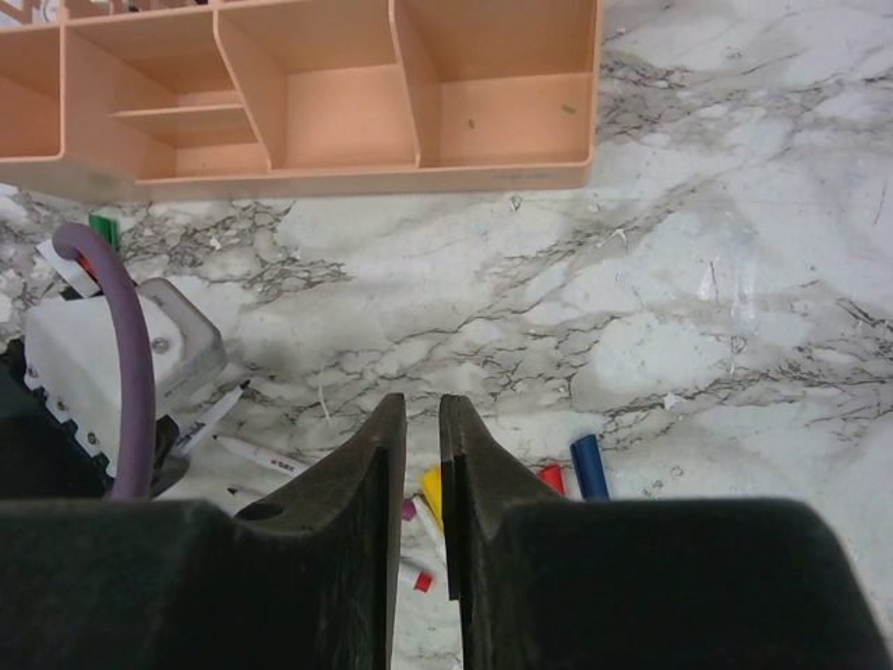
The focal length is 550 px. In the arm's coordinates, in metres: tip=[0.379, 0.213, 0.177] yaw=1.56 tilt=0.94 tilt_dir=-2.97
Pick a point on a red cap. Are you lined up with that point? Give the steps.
Red cap: at (426, 579)
Where the gripper would land, going straight down: (500, 381)
Gap right in the image ≈ -0.044 m
Gap up in the image ≈ -0.112 m
Image right, in the arm's axes = (cos(yaw), sin(yaw)) = (cos(1.56), sin(1.56)) = (0.011, 1.000)
Image up, in the arm's axes = (-sin(yaw), cos(yaw)) = (-1.000, 0.011)
Move = gap right × image right + gap up × image up = -0.044 × (0.011, 1.000) + (-0.112) × (-1.000, 0.011) = (0.112, -0.045) m
Target = tip + move = (0.379, 0.213) + (0.112, -0.045) = (0.491, 0.168) m
Distance to move = √(0.112² + (-0.045)²) = 0.121 m
Lined up (within 0.02 m)? 0.121 ≥ 0.02, so no
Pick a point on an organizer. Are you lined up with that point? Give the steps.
Organizer: at (137, 98)
Where the gripper would land, going straight down: (500, 381)
Gap right in the image ≈ -0.189 m
Gap up in the image ≈ 0.154 m
Image right, in the arm's axes = (cos(yaw), sin(yaw)) = (cos(1.56), sin(1.56)) = (0.011, 1.000)
Image up, in the arm's axes = (-sin(yaw), cos(yaw)) = (-1.000, 0.011)
Move = gap right × image right + gap up × image up = -0.189 × (0.011, 1.000) + 0.154 × (-1.000, 0.011) = (-0.156, -0.187) m
Target = tip + move = (0.379, 0.213) + (-0.156, -0.187) = (0.223, 0.026) m
Distance to move = √((-0.156)² + (-0.187)²) = 0.244 m
Lined up (within 0.02 m)? 0.244 ≥ 0.02, so no
